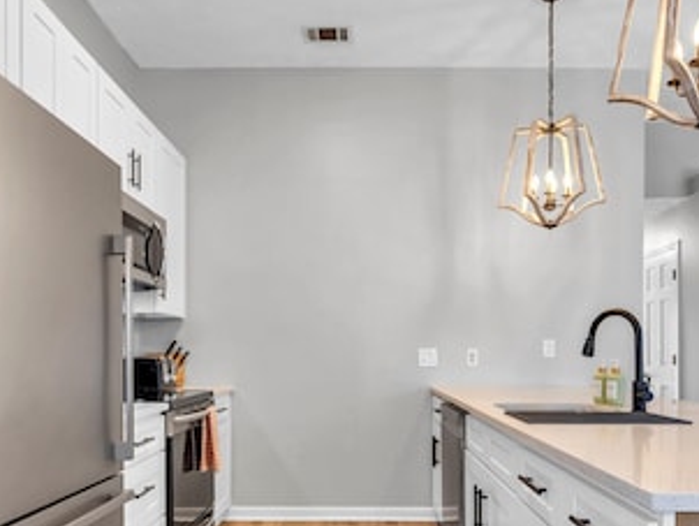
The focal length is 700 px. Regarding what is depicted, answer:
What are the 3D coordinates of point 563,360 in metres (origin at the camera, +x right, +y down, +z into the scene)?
(1.38, 0.64, 4.43)

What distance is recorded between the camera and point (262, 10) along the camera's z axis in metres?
4.01

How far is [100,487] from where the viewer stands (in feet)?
6.52

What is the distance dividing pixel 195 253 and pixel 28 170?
288 cm

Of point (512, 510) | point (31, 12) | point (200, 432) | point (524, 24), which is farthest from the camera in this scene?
point (524, 24)

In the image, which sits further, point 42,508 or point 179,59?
point 179,59

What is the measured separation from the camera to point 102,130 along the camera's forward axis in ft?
10.8

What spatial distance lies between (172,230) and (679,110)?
413 centimetres

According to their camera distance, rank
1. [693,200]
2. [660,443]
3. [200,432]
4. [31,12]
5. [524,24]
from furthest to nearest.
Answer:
1. [693,200]
2. [524,24]
3. [200,432]
4. [31,12]
5. [660,443]

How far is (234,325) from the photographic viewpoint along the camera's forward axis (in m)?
4.52

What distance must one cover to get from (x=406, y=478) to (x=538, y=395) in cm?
136

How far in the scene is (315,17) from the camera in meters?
4.07

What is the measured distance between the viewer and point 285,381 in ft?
14.6

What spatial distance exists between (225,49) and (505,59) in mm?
1706

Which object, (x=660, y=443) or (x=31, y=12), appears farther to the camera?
(x=31, y=12)

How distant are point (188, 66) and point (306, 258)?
142cm

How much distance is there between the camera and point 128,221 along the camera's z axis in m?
3.29

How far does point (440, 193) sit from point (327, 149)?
777 millimetres

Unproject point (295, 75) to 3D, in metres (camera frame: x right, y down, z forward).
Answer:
(-0.34, -1.16, 4.72)

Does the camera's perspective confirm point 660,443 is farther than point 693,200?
No

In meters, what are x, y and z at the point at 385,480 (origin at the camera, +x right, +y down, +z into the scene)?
(0.23, 1.40, 4.33)

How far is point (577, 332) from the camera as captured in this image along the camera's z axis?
174 inches

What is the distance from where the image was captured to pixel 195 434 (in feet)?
10.8
